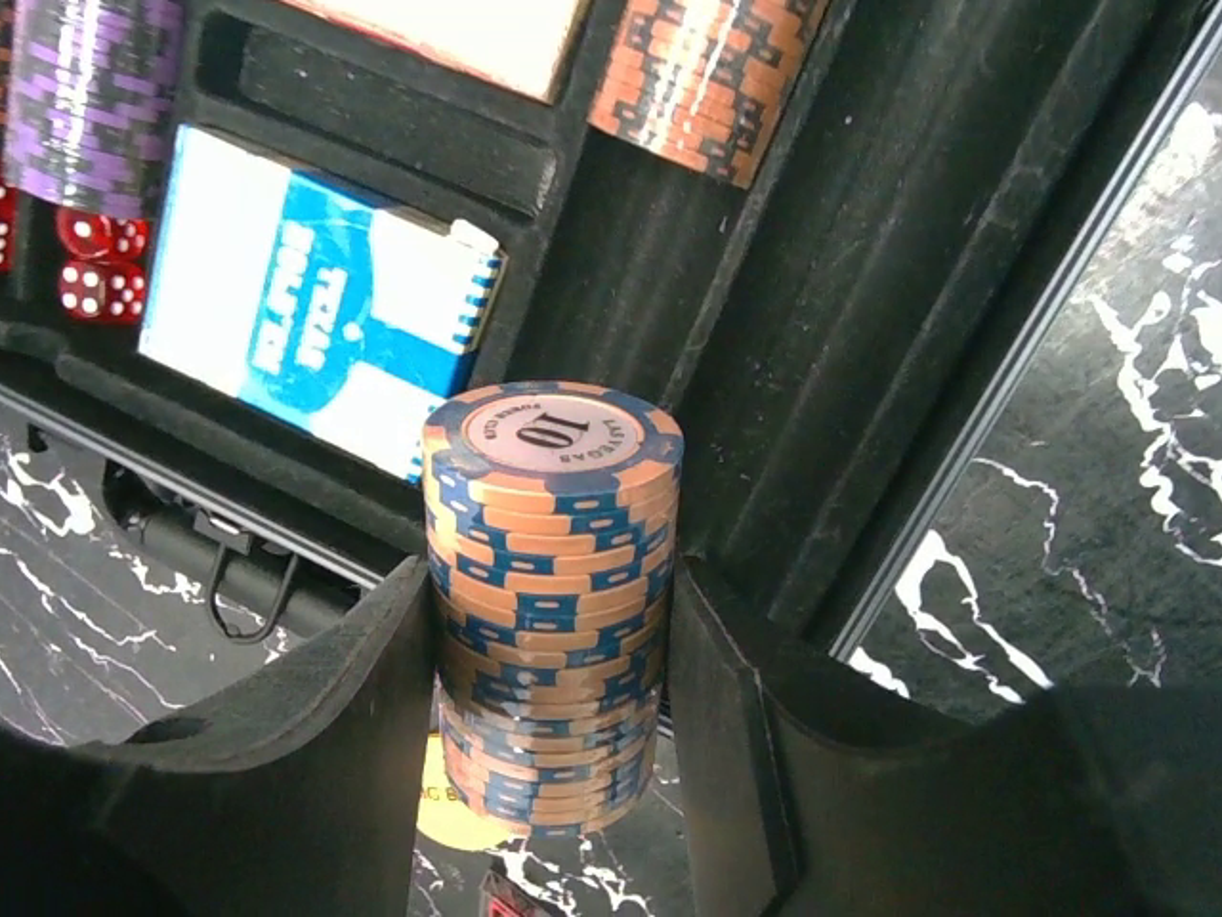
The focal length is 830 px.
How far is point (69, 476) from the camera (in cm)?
30.2
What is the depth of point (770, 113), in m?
0.172
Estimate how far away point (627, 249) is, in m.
0.213
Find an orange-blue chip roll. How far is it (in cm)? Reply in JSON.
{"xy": [548, 545], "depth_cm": 11.6}
